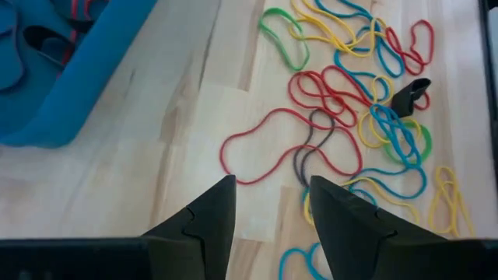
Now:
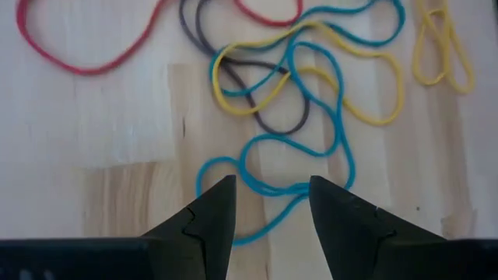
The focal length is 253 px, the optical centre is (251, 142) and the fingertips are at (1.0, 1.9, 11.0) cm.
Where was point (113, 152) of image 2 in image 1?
[242, 229]
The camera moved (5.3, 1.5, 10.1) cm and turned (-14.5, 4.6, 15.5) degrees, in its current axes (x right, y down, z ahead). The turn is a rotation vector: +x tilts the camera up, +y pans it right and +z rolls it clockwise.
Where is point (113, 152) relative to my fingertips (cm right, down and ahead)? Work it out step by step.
Same point in image 1: (242, 229)
Lens distortion: small
With the camera's turn undone = (242, 229) rotated by (14.5, -4.6, -15.5) degrees = (237, 165)
Parallax in x = 237 - 113 = 124 px
Pixels from centre = 237 - 251 = -14 px
Depth = (focal length · move right - pixels from centre · move ahead) / parallax = (253 · 5.3 - (-14) · 10.1) / 124 = (1340.9 - (-141.4)) / 124 = 1482.3 / 124 = 12.0 cm
Right of the camera = (x - centre x) · depth / focal length = (113 - 251) · 12.0 / 253 = -6.5 cm
Down from the camera = (y - centre y) · depth / focal length = (152 - 142) · 12.0 / 253 = 0.5 cm
Offset = (right, down, depth) - fingertips = (-6.5, 0.5, 12.0) - (1.0, 1.9, 11.0) = (-7.5, -1.4, 1.0) cm
Between the fingers? no
